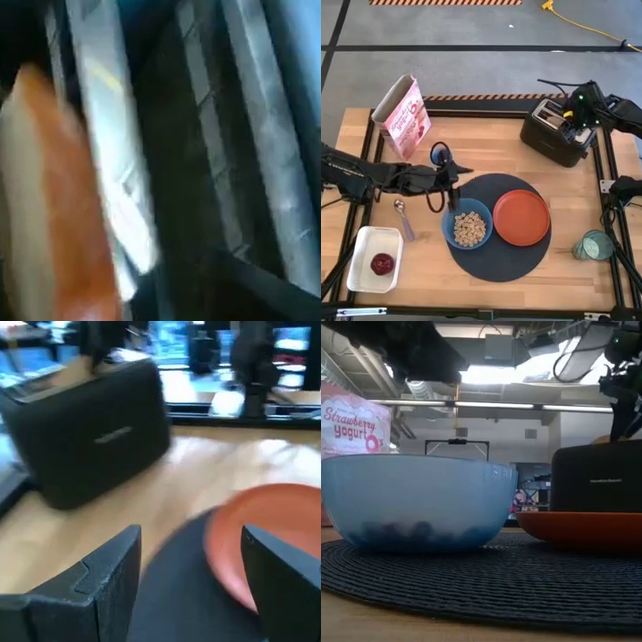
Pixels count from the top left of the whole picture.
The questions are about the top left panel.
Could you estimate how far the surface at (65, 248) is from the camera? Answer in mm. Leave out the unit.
114
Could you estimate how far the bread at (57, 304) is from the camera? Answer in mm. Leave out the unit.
110
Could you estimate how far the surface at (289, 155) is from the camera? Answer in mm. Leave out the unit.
148
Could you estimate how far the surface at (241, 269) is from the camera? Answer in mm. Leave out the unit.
96
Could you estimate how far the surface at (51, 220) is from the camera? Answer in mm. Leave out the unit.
116
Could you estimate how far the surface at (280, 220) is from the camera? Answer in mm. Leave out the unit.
142
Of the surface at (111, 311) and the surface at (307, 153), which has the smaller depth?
surface at (111, 311)
